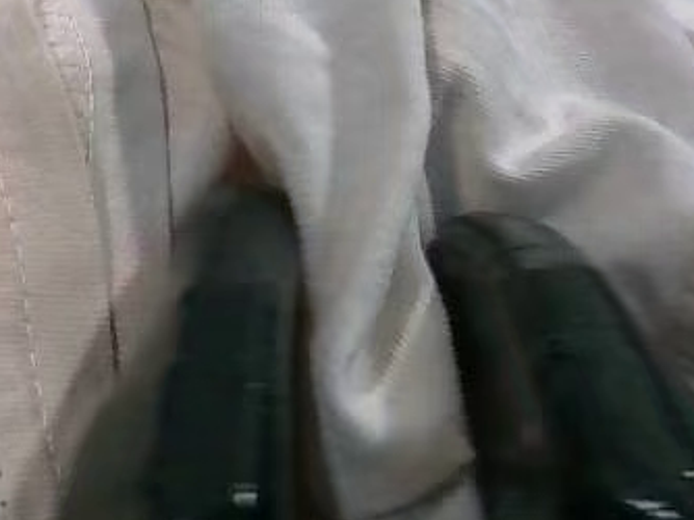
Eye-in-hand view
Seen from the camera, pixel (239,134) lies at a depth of 9 cm.
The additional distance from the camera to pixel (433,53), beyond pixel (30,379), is 2 cm.
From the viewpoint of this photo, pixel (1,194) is 9 cm away.
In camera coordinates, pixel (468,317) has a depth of 9 cm.
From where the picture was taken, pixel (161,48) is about 10 cm away.
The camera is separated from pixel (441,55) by 10 cm.
